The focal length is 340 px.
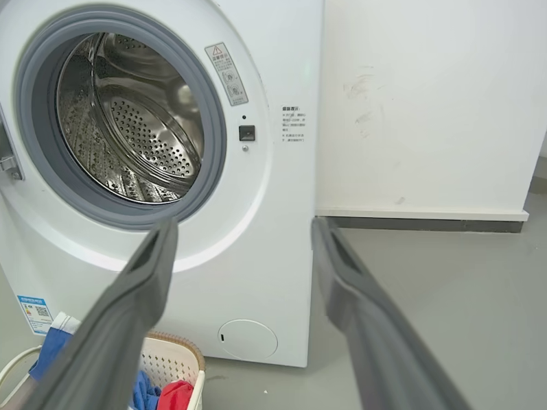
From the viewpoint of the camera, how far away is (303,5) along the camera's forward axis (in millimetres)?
390

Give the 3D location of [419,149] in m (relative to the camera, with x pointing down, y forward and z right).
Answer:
(-0.168, 1.056, 0.430)

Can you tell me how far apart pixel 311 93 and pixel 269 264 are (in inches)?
10.73

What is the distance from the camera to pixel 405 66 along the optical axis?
962mm

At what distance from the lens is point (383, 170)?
1093 mm

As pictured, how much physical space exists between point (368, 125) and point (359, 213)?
287 mm

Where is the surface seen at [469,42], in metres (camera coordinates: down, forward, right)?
(-0.426, 0.926, 0.509)

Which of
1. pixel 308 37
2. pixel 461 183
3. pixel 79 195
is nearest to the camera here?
pixel 308 37

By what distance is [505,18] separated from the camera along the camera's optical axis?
0.894m

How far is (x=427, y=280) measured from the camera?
3.098 feet

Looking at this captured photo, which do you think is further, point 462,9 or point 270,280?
point 462,9

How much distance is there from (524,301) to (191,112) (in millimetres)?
944

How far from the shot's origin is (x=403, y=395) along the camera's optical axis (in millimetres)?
65

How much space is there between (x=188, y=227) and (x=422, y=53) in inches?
31.47

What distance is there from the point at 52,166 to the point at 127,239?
0.178m

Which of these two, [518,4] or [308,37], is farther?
[518,4]

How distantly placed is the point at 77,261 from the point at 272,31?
51.0 cm

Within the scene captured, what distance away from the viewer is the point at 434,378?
66 millimetres

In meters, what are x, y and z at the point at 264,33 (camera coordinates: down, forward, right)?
(-0.205, 0.405, -0.011)

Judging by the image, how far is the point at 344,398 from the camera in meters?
0.638

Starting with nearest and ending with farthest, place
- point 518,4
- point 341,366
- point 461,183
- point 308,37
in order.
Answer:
point 308,37 → point 341,366 → point 518,4 → point 461,183

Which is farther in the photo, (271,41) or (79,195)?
(79,195)

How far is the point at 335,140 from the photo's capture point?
106.7cm
